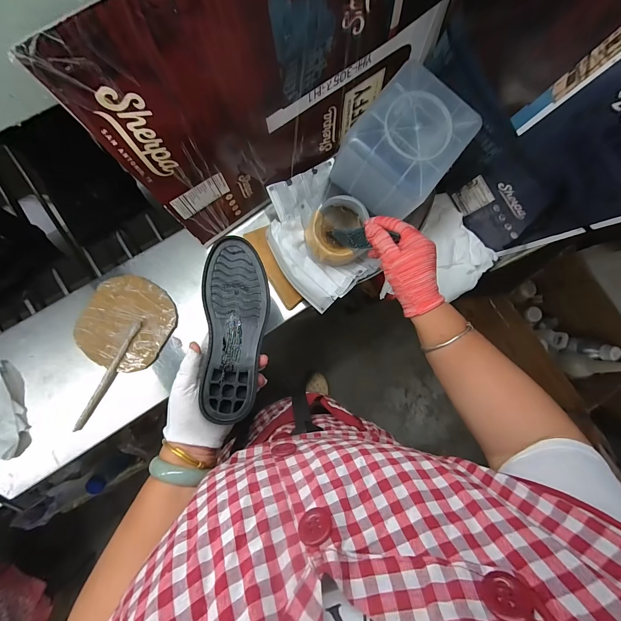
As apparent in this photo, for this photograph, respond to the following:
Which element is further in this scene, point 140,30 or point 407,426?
point 407,426

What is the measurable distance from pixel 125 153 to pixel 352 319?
1053 mm

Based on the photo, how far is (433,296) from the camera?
34.4 centimetres

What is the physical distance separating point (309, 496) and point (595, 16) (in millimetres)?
473

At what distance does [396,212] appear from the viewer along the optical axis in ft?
1.383

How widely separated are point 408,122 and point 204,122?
249 millimetres

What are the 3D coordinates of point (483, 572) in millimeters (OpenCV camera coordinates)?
(102, 155, 172)

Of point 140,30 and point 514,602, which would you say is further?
point 140,30

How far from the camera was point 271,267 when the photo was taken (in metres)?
0.517

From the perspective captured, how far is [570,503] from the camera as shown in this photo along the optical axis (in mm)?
197

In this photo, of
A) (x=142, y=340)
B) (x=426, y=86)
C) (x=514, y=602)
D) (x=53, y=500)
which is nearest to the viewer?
(x=514, y=602)

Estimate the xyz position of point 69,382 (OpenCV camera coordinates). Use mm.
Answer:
(-403, 121, 488)

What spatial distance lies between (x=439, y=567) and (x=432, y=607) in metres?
0.020

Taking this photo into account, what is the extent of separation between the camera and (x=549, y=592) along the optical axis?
0.160 m

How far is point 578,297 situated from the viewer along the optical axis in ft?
3.297

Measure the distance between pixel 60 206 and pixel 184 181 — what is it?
1.056ft

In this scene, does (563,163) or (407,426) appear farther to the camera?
(407,426)

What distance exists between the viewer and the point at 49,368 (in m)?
0.487

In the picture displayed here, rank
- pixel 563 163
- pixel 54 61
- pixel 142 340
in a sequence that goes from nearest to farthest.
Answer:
pixel 54 61
pixel 563 163
pixel 142 340

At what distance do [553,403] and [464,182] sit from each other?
35.8 centimetres

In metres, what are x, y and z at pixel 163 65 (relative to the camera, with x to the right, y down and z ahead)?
(-0.130, -0.216, 0.258)

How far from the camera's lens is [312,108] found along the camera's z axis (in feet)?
1.318

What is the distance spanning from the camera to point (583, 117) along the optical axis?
0.301 metres
